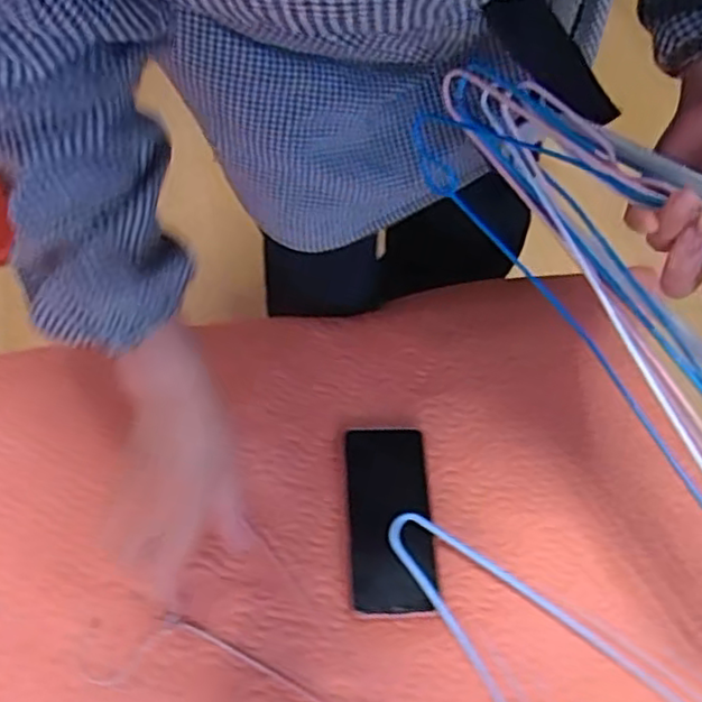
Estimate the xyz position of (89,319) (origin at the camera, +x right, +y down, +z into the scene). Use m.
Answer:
(-0.146, -0.018, 0.411)

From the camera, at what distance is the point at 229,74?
0.550 meters

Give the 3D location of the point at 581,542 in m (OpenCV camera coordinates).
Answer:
(0.193, 0.160, 0.618)

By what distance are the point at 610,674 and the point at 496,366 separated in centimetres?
28.9

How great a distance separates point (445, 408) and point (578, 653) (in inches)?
9.08

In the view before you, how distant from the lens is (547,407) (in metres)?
0.704

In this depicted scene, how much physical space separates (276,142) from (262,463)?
27.1 centimetres

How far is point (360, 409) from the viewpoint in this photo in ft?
2.232

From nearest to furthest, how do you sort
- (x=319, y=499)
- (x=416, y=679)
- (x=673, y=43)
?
1. (x=673, y=43)
2. (x=416, y=679)
3. (x=319, y=499)

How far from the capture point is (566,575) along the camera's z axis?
0.604 meters

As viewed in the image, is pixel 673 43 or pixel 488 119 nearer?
pixel 673 43

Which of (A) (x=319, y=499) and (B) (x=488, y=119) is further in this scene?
(A) (x=319, y=499)

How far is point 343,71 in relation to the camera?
56.9 cm

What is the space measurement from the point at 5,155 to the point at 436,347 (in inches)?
17.45

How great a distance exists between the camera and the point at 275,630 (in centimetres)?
57.6

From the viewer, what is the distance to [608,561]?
611mm

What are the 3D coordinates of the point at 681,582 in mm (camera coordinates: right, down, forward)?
(273, 191, 611)

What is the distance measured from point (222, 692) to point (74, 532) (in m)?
0.179

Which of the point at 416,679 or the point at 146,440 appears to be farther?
the point at 416,679

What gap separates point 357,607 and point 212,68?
426mm

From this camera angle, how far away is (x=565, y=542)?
2.027ft

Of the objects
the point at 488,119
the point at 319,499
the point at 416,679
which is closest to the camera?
the point at 488,119

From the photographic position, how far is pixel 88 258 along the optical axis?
0.400 metres
